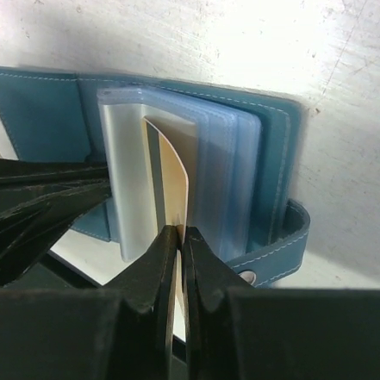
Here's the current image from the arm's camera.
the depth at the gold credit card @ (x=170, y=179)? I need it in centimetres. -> 14.4 centimetres
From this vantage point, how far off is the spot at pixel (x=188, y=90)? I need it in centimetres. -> 13.5 centimetres
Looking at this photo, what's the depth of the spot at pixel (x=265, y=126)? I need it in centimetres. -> 12.2 centimetres
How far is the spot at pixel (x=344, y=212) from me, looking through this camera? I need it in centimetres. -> 12.9 centimetres
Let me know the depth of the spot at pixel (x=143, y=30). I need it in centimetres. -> 13.2 centimetres
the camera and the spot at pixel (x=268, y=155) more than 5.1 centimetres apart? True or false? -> true
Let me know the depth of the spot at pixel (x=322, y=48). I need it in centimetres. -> 10.5 centimetres
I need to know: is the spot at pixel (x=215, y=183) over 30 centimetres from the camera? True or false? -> false
